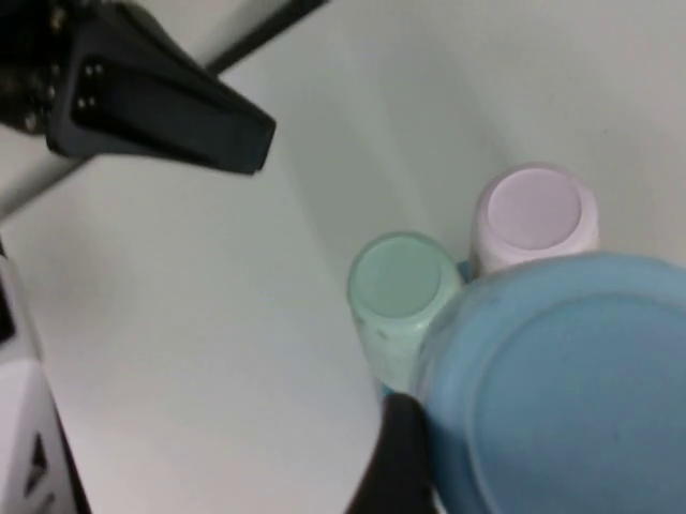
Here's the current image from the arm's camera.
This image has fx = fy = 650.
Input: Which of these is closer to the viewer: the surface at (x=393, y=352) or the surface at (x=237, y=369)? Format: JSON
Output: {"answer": "surface at (x=393, y=352)"}
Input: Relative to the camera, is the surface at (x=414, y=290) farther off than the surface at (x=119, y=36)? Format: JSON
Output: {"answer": true}
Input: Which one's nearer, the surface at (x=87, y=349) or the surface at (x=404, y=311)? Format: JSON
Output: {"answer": "surface at (x=404, y=311)"}
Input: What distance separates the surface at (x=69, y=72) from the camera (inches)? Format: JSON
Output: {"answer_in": 8.8}
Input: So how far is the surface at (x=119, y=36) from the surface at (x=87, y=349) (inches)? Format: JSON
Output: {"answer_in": 14.5}
